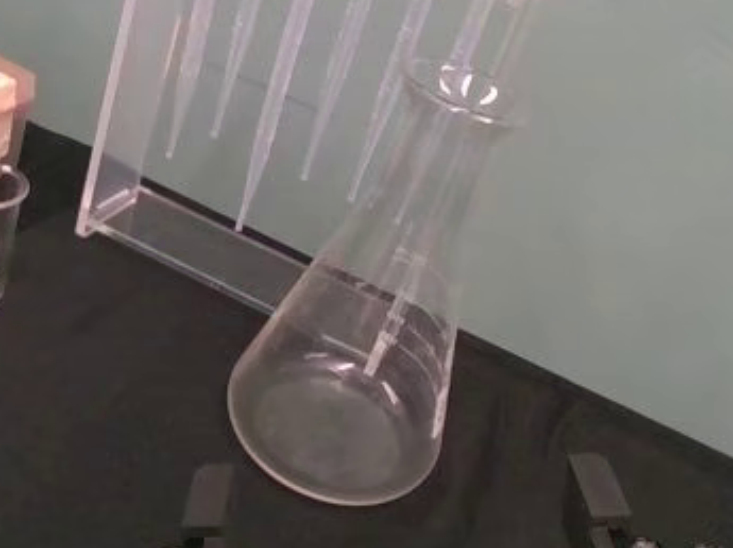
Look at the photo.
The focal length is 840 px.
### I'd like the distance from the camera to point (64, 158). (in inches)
around 17.3 in

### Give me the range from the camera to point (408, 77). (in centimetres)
around 25.7 cm

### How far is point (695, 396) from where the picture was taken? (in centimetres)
around 68.2 cm

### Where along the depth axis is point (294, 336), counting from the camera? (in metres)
around 0.326 m

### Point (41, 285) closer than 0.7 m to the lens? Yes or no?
yes

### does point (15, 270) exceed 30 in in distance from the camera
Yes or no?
no

